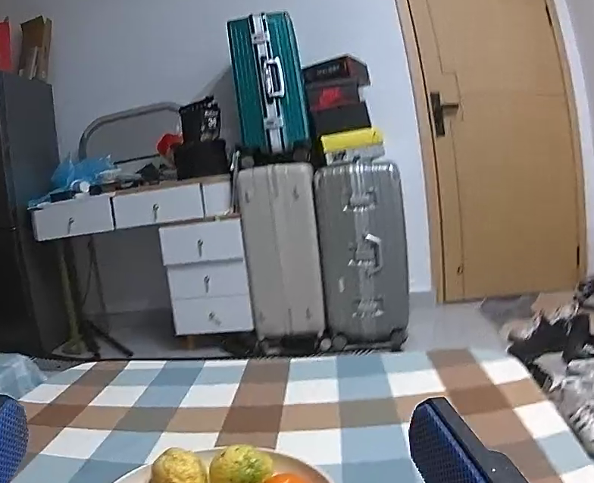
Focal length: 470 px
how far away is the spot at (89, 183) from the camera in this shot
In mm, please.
2009 mm

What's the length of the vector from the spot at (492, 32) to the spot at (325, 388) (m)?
2.328 m

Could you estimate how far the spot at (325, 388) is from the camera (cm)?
56.7 cm

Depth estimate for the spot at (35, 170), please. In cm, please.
208.4 cm

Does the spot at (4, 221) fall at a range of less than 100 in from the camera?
yes

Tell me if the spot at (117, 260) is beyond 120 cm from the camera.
yes

